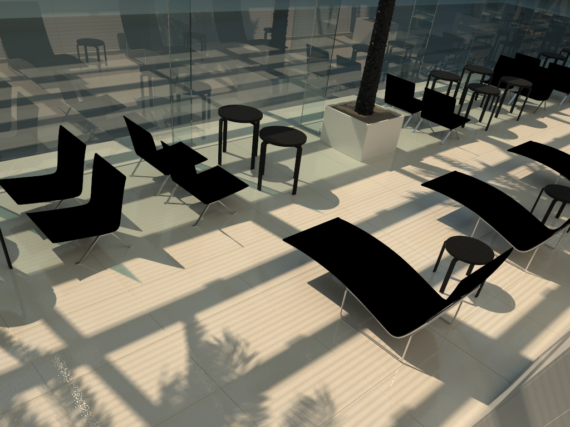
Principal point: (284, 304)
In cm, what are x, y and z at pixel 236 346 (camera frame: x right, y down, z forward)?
(-46, 41, 466)

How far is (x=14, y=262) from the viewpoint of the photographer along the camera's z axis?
525 centimetres

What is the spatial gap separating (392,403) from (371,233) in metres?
2.92

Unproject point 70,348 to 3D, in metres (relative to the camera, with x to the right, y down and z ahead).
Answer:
(-1.94, 0.41, 4.40)

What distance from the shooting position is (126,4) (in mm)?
6100

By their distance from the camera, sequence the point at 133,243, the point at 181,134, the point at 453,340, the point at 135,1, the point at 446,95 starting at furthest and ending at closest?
the point at 446,95
the point at 181,134
the point at 135,1
the point at 133,243
the point at 453,340

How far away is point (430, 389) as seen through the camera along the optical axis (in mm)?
4515

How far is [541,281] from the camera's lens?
614cm

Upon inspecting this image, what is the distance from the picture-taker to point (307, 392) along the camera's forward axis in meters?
4.32

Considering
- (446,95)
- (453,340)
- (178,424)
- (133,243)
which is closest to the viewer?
(178,424)

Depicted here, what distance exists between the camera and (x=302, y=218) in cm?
668

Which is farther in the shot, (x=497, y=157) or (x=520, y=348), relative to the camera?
(x=497, y=157)

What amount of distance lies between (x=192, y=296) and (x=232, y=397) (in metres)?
1.41

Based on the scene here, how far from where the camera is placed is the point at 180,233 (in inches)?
238

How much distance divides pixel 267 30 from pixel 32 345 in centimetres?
612

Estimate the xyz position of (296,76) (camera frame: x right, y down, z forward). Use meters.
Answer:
(0.21, -4.06, 8.65)

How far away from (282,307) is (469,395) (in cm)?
204

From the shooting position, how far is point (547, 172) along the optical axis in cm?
899

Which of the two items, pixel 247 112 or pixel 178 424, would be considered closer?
pixel 178 424

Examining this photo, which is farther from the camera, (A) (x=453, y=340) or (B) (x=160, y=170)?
(B) (x=160, y=170)

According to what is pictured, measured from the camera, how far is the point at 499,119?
11166 millimetres

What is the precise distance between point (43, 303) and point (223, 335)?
1.82 meters

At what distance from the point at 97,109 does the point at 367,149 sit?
433 centimetres
